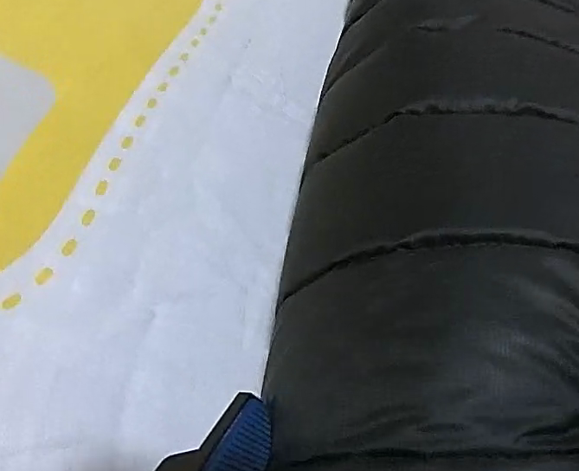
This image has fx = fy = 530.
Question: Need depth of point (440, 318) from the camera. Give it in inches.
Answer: around 4.2 in

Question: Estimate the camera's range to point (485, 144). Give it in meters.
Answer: around 0.129 m

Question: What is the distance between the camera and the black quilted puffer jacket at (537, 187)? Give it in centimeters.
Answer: around 11.8 cm

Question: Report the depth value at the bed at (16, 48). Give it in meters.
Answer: around 0.179 m

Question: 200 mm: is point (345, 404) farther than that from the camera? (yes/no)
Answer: no

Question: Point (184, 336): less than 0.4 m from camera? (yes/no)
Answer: yes

